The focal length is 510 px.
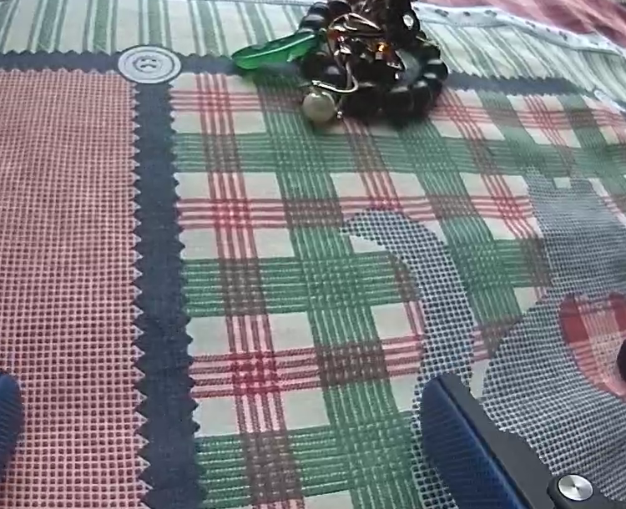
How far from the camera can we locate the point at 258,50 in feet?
0.601

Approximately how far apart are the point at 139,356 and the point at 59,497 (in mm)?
39

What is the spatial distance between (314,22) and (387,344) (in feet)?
0.445

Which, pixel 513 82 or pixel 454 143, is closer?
pixel 454 143

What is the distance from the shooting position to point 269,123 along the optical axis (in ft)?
0.562

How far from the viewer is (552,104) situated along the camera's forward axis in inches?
8.84

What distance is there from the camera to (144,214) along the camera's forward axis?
138mm

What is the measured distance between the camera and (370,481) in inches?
4.32

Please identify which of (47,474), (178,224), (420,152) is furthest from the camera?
(420,152)

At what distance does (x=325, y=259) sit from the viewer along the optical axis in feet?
0.481

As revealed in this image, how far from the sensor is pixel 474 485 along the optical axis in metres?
0.089

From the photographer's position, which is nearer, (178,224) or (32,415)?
(32,415)

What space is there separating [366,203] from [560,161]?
10.4cm

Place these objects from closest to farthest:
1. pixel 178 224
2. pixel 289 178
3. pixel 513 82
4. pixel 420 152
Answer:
1. pixel 178 224
2. pixel 289 178
3. pixel 420 152
4. pixel 513 82

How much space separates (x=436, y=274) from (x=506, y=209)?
4.8 centimetres

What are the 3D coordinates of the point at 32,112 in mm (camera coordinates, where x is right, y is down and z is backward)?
(-91, -47, -146)

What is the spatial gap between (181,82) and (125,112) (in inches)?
1.00

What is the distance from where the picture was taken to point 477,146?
0.633 feet

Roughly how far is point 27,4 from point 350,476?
0.699ft

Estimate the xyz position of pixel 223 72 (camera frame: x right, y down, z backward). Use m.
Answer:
(-0.032, -0.068, -0.181)

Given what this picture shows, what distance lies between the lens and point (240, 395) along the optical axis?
0.117 meters

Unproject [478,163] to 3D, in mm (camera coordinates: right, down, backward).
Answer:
(64, -33, -188)

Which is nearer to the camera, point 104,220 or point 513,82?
point 104,220
